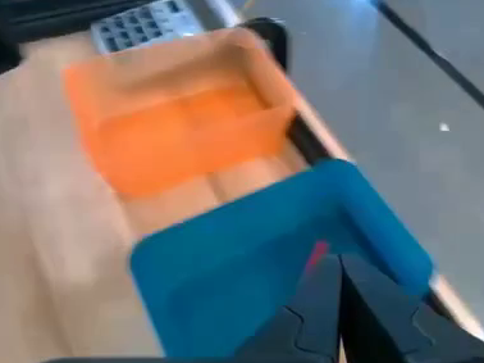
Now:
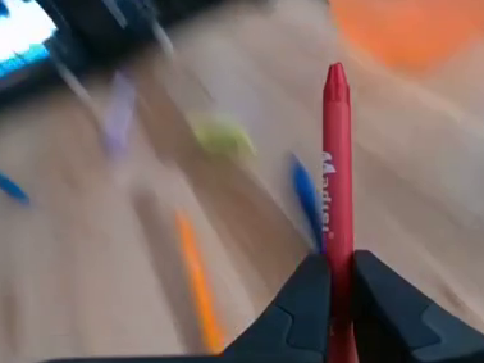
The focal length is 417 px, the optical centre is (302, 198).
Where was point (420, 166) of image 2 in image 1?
[79, 304]
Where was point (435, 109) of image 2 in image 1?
[123, 245]
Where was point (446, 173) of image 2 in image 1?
[94, 318]
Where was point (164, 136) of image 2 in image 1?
out of view
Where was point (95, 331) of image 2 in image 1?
out of view
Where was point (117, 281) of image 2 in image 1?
out of view
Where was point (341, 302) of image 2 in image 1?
on the gripper
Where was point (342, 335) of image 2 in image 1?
on the gripper
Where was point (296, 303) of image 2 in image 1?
on the gripper
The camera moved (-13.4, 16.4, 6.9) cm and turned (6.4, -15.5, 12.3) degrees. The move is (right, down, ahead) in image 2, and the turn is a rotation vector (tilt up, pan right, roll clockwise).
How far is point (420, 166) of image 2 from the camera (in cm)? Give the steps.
Match in image 1: (79, 304)
Lens distortion: small
Without the rotation = (79, 304) rotated by (-6.4, 15.5, -12.3) degrees = (232, 374)
Shift in y = 374 - 166 = 208 px
Pixels from centre = 374 - 198 = 176 px
Depth = (focal length * move down - pixels from centre * move ahead) / shift = (417 * 16.4 - 176 * 6.9) / 208 = (6838.8 - 1214.4) / 208 = 5624.4 / 208 = 27.0 cm
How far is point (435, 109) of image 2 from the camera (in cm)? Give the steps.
Match in image 1: (123, 245)
Lens distortion: small
Without the rotation = (123, 245) rotated by (-6.4, 15.5, -12.3) degrees = (260, 312)
Shift in y = 312 - 109 = 203 px
Pixels from centre = 312 - 198 = 114 px
Depth = (focal length * move down - pixels from centre * move ahead) / shift = (417 * 16.4 - 114 * 6.9) / 203 = (6838.8 - 786.6) / 203 = 6052.2 / 203 = 29.8 cm
